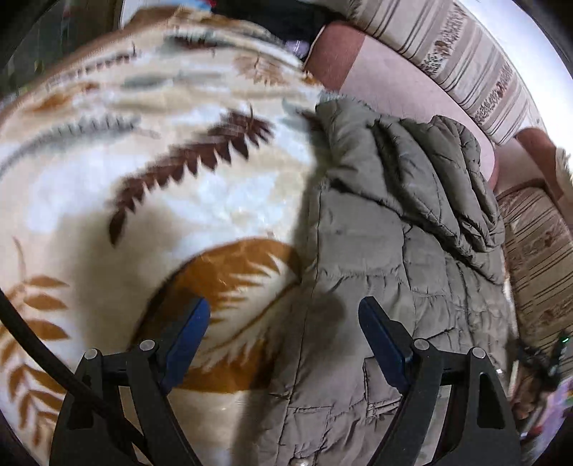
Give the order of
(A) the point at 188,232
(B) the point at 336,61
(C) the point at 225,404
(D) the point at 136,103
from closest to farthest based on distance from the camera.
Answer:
(C) the point at 225,404 → (A) the point at 188,232 → (D) the point at 136,103 → (B) the point at 336,61

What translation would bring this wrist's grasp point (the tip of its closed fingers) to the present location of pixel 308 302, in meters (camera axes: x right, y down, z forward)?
(0.015, 0.005, 0.004)

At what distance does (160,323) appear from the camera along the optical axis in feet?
0.368

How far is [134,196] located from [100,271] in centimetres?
6.5

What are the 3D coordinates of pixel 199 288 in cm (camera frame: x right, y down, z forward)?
(-5.6, 3.2, 13.5)

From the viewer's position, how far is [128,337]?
0.098m

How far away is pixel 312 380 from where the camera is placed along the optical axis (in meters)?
0.105

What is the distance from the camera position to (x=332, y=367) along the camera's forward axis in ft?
0.371

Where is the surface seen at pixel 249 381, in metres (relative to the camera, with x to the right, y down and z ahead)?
(-0.023, 0.091, 0.119)

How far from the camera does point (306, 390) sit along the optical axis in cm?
10.2

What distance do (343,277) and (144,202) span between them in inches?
6.16

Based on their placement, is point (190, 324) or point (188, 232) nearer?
point (190, 324)

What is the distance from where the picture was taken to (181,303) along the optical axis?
0.409 ft

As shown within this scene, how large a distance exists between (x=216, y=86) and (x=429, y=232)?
13.22 inches

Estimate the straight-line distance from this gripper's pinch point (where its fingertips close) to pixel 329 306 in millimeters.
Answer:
29

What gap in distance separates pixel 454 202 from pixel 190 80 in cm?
40.2

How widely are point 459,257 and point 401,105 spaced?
16.31 inches

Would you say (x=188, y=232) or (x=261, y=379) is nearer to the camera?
(x=261, y=379)

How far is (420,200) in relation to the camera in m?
0.192

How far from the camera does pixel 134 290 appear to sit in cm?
11.3

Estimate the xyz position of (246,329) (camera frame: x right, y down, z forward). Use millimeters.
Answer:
(-26, 59, 137)

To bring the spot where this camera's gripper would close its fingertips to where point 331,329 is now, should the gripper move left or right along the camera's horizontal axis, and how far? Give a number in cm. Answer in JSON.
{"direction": "right", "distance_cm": 2.8}

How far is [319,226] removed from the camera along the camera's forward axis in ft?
0.569

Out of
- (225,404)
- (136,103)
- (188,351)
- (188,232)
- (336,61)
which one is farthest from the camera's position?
(336,61)

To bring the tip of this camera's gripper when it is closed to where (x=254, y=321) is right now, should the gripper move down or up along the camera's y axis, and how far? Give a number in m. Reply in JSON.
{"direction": "down", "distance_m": 0.021}

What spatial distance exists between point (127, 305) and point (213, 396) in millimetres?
77
